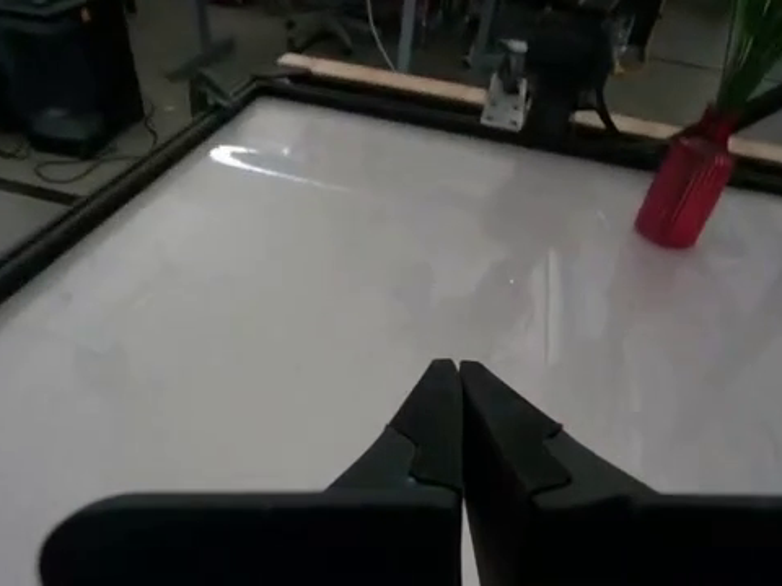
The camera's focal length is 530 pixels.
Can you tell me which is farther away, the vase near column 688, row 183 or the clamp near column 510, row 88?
Between the vase near column 688, row 183 and the clamp near column 510, row 88, the one lying at greater depth is the clamp.
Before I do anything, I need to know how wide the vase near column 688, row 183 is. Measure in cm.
A grasp on the vase near column 688, row 183 requires a jaw opening of about 5.8 centimeters.
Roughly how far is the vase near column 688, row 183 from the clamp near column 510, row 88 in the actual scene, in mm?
The distance from the vase near column 688, row 183 to the clamp near column 510, row 88 is 338 millimeters.
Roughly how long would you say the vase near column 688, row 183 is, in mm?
The object referred to as the vase near column 688, row 183 is roughly 103 millimeters long.
